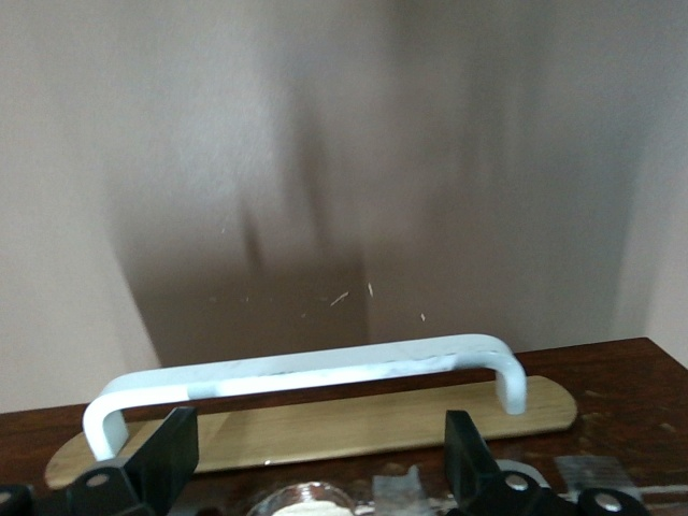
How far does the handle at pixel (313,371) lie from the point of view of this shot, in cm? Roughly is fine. 16 cm
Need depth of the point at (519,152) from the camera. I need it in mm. 268 mm
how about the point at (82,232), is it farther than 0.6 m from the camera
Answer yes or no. No
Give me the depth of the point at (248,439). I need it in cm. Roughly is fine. 18 cm
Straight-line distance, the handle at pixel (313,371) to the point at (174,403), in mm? 88 mm
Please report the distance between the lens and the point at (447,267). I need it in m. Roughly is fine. 0.30 m
